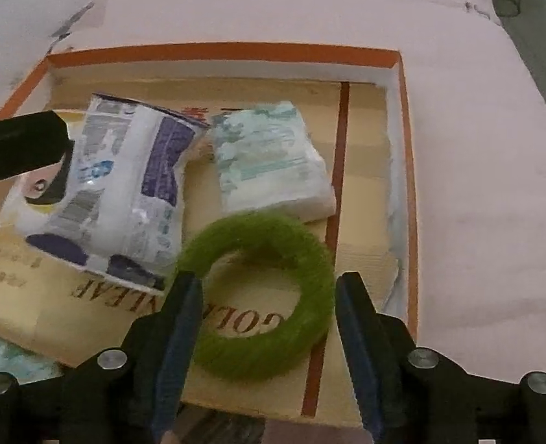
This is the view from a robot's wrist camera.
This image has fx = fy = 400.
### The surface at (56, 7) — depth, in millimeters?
433 mm.

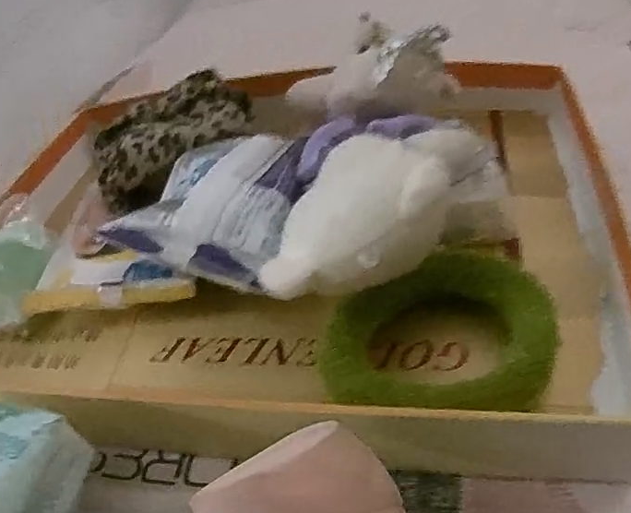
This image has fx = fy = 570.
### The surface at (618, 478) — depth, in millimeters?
137 mm.

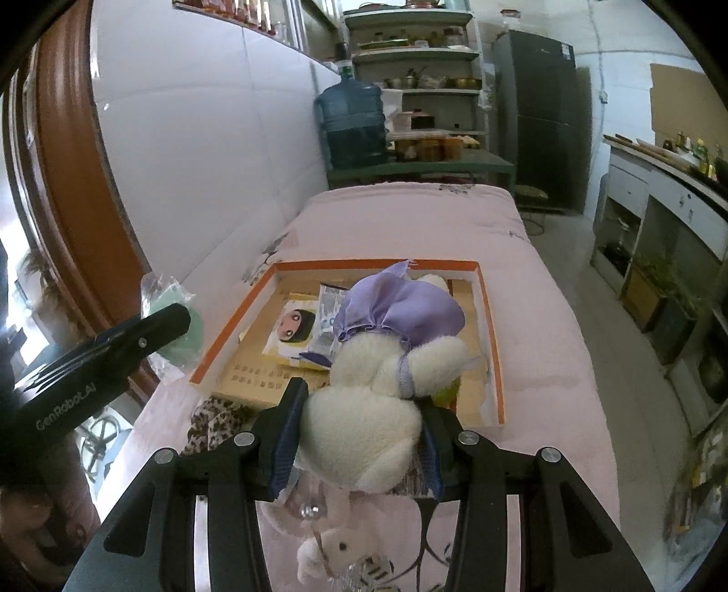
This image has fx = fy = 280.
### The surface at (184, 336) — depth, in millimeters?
150 mm.

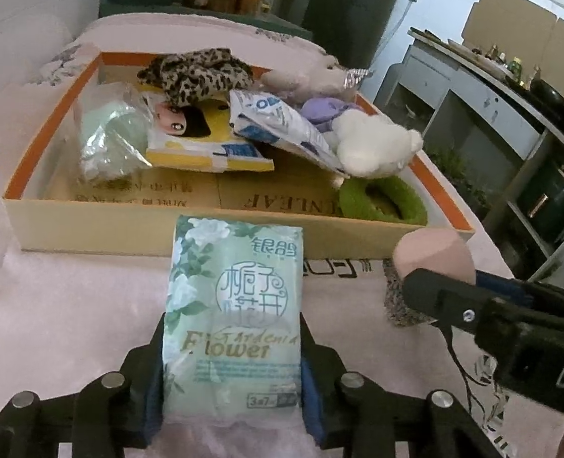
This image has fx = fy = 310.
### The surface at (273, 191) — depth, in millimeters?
203 mm.

